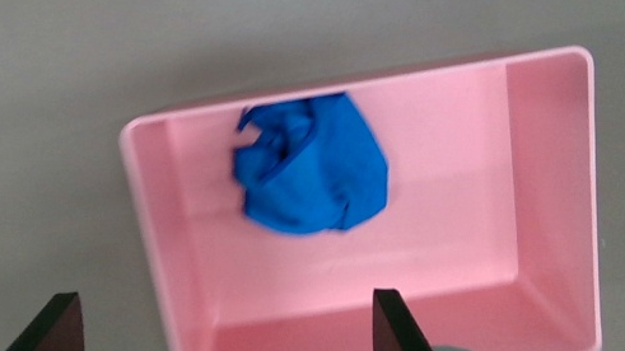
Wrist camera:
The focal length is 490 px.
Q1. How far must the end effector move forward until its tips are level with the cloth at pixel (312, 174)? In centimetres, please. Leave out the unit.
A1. 22.4

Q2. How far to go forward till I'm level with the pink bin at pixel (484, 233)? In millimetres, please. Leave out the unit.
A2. 287

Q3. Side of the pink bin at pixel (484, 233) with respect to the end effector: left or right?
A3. right

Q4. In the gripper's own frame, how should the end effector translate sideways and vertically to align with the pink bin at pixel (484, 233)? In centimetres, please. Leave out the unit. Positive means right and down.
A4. [+22.4, +8.0]

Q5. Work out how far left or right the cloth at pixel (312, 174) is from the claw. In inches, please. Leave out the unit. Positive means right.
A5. +2.1

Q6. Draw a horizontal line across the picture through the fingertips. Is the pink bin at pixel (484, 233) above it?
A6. yes

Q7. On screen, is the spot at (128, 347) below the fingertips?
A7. yes

